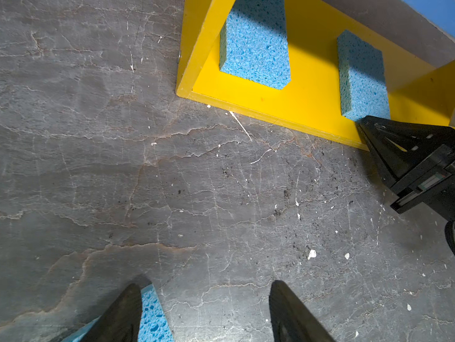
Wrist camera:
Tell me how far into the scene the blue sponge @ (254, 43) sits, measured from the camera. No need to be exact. Approximately 21 cm.
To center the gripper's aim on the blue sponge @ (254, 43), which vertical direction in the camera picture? Up.
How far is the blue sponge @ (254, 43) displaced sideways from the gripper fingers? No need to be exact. Right: 5 cm.
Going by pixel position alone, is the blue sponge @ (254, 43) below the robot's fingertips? No.
